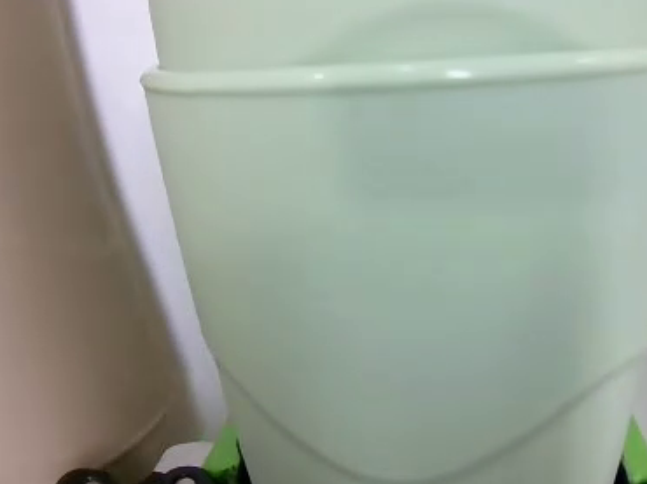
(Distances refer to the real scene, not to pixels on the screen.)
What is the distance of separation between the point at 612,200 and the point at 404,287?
0.023 metres

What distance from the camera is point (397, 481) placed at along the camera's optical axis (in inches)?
2.88

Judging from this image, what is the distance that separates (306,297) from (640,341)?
1.72 inches

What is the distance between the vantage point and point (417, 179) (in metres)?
0.056

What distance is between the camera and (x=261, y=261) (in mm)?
66

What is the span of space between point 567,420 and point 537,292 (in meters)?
0.021

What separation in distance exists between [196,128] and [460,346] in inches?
1.40

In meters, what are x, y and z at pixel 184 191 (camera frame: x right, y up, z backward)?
(-0.016, 0.006, -0.070)

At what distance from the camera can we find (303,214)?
0.199ft

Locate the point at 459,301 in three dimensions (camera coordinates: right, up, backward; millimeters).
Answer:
(13, -6, -61)

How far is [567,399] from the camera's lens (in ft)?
0.226

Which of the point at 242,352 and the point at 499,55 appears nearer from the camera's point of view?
the point at 499,55

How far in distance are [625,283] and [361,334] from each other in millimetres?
30

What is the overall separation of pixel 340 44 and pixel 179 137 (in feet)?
0.072

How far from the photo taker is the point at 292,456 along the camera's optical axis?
7.9cm

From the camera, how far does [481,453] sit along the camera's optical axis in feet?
0.231

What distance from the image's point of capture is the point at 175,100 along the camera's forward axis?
64mm

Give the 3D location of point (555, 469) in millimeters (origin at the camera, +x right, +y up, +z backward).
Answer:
(29, -30, -74)

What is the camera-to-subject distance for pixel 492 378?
65 millimetres
